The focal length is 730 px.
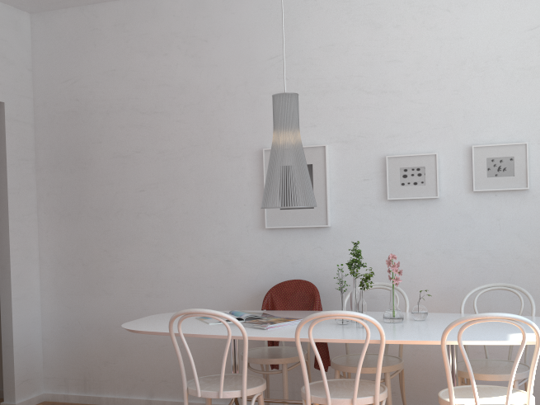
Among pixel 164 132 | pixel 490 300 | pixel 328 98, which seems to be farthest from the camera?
pixel 164 132

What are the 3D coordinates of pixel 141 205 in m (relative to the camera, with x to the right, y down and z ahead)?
(-0.91, 0.02, 5.17)

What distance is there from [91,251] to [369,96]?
7.47 ft

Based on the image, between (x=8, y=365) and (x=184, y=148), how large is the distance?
1994 mm

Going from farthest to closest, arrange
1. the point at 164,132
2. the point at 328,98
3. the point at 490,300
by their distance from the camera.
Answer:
the point at 164,132 → the point at 328,98 → the point at 490,300

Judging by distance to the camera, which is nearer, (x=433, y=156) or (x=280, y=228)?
(x=433, y=156)

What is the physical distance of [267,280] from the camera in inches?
191

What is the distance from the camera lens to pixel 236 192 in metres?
4.94

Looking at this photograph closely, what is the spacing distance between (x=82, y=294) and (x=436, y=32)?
9.98ft

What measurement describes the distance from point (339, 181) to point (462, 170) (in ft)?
2.51

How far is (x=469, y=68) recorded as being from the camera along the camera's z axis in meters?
4.47

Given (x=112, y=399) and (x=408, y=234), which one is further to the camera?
(x=112, y=399)

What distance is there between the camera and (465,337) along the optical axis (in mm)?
3207

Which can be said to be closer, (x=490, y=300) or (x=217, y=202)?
(x=490, y=300)

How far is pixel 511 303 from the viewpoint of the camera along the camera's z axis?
14.4 ft

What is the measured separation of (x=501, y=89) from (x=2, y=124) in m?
3.35

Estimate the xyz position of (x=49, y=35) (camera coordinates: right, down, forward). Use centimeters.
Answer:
(-163, -124, 542)

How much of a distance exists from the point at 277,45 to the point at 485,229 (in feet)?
5.82

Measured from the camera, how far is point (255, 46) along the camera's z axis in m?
4.90

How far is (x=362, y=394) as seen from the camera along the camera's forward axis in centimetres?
329

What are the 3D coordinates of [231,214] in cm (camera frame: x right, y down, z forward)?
(-26, 8, 495)

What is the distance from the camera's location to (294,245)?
480 centimetres

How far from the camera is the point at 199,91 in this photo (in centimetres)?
503
